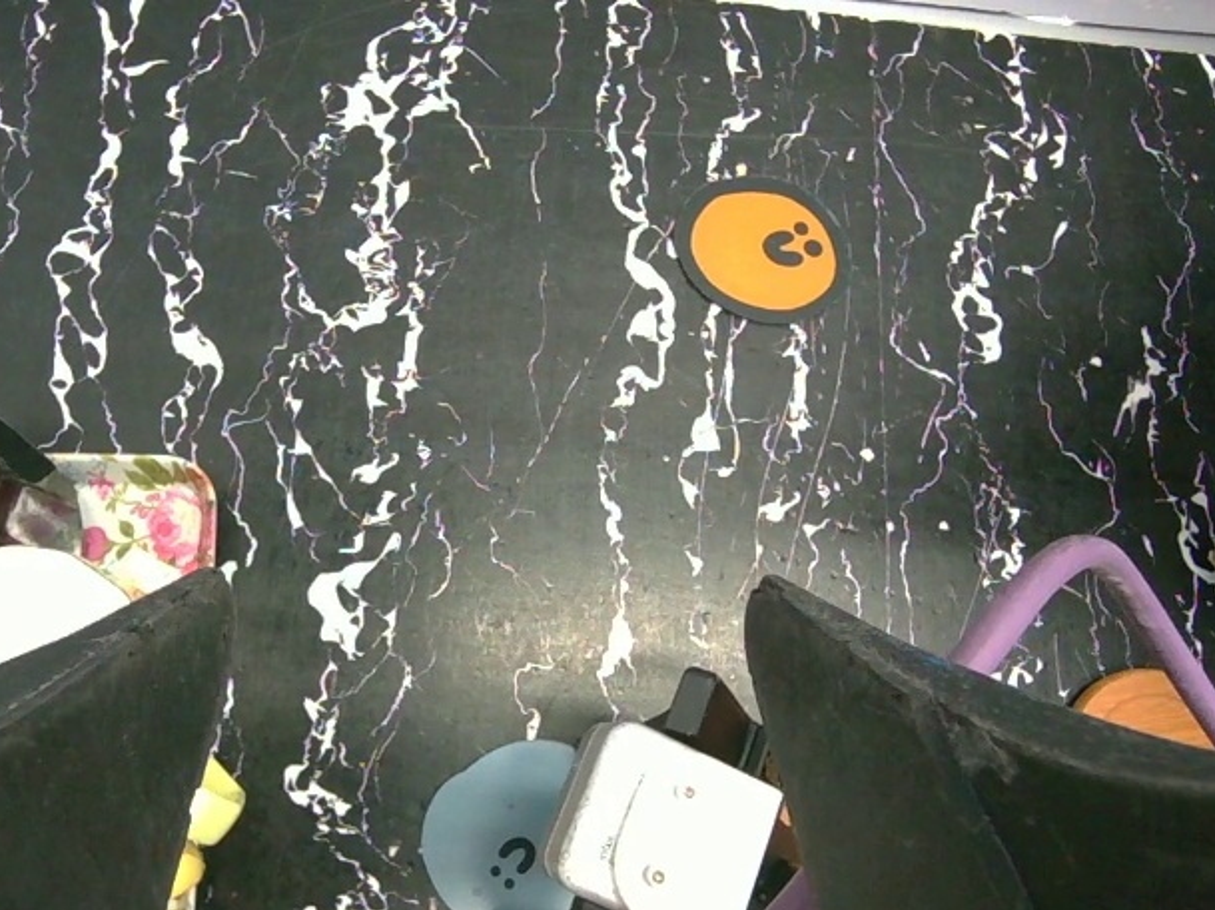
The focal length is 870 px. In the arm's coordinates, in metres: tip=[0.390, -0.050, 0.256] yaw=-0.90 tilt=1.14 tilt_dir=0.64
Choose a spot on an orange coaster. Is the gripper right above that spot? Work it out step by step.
Orange coaster: pixel (1130, 699)
Where the gripper would land: (455, 670)
Gap right in the picture ≈ 0.306 m
Gap up in the picture ≈ -0.012 m
Picture right, in the arm's axes = (cos(yaw), sin(yaw)) = (cos(-0.90), sin(-0.90)) = (0.622, -0.783)
Picture up, in the arm's axes = (-sin(yaw), cos(yaw)) = (0.783, 0.622)
Move = gap right * picture right + gap up * picture up = 0.306 * (0.622, -0.783) + (-0.012) * (0.783, 0.622) = (0.181, -0.247) m
Target = tip + move = (0.390, -0.050) + (0.181, -0.247) = (0.571, -0.297) m
Distance to move = sqrt(0.181^2 + (-0.247)^2) = 0.306 m
Lined up (within 0.02 m)? 0.306 >= 0.02, so no
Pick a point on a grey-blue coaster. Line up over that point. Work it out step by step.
Grey-blue coaster: pixel (489, 817)
Where the gripper would land: (455, 670)
Gap right in the picture ≈ 0.016 m
Gap up in the picture ≈ -0.061 m
Picture right, in the arm's axes = (cos(yaw), sin(yaw)) = (cos(-0.90), sin(-0.90)) = (0.622, -0.783)
Picture up, in the arm's axes = (-sin(yaw), cos(yaw)) = (0.783, 0.622)
Move = gap right * picture right + gap up * picture up = 0.016 * (0.622, -0.783) + (-0.061) * (0.783, 0.622) = (-0.038, -0.050) m
Target = tip + move = (0.390, -0.050) + (-0.038, -0.050) = (0.352, -0.100) m
Distance to move = sqrt((-0.038)^2 + (-0.050)^2) = 0.063 m
Lined up to begin with (within 0.02 m)? 0.063 >= 0.02, so no
